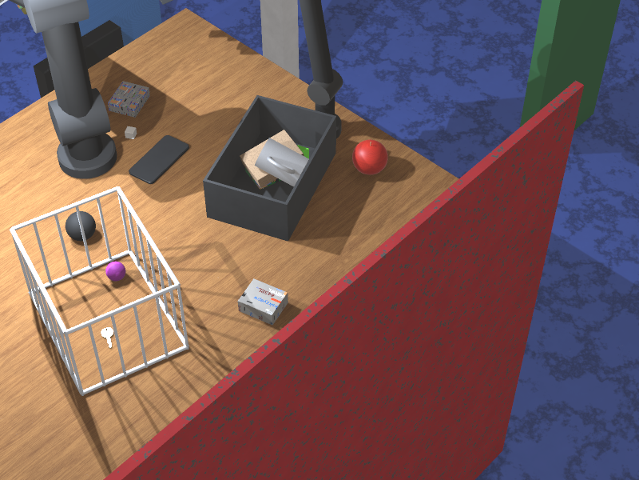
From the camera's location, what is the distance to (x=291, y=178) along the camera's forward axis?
261.2 centimetres

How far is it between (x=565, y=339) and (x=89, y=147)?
1.653 metres

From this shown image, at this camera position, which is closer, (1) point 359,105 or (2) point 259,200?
(2) point 259,200

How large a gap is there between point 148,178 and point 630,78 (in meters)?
2.333

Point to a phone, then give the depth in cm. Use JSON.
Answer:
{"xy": [158, 159], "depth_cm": 277.8}

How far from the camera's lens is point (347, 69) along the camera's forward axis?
14.555 feet

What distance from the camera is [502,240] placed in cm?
242.9

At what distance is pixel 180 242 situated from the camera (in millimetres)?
2620

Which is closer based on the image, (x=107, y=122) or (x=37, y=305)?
(x=37, y=305)

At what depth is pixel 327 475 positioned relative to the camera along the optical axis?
2381mm

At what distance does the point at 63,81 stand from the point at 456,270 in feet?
3.123

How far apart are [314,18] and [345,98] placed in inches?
68.90

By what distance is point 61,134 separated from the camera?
263.6 cm

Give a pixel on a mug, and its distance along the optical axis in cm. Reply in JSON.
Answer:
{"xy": [281, 162], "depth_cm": 260.5}

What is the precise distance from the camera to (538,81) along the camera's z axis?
3.784 meters

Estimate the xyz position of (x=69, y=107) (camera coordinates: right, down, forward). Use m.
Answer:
(-0.556, -0.294, 2.613)

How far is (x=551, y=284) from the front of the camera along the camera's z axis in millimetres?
3751

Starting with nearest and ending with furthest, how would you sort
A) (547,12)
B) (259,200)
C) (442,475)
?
1. (259,200)
2. (442,475)
3. (547,12)

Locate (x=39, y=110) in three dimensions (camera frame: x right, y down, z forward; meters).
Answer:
(-0.693, -0.319, 2.902)
